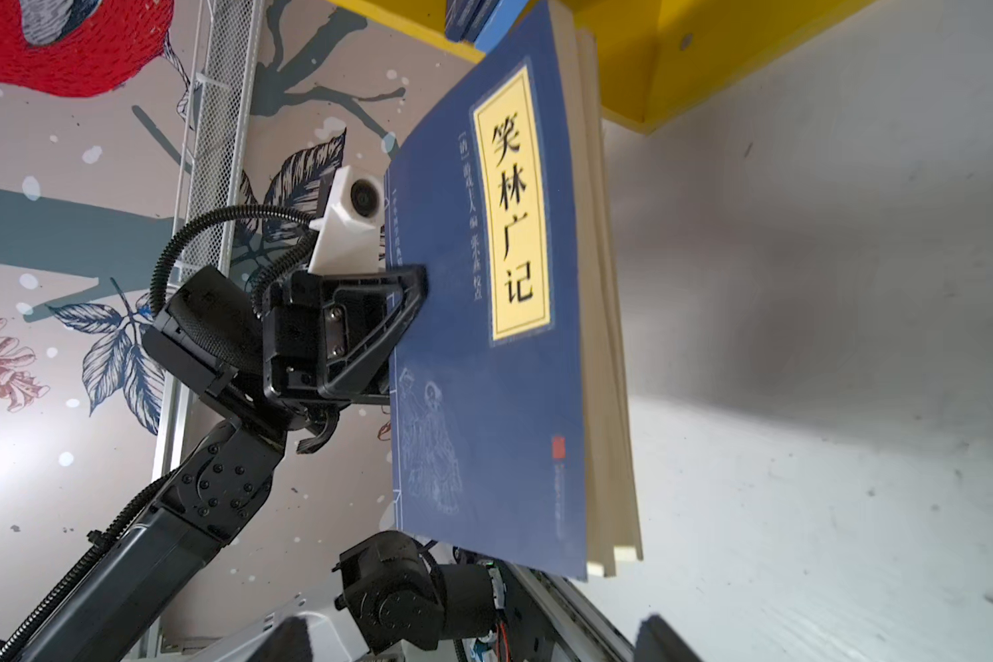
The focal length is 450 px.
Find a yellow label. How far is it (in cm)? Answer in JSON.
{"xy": [504, 115], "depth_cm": 17.4}
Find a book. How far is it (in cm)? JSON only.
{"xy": [512, 464], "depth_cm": 17.2}
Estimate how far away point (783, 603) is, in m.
0.205
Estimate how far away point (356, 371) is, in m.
0.245
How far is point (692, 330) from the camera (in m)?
0.272
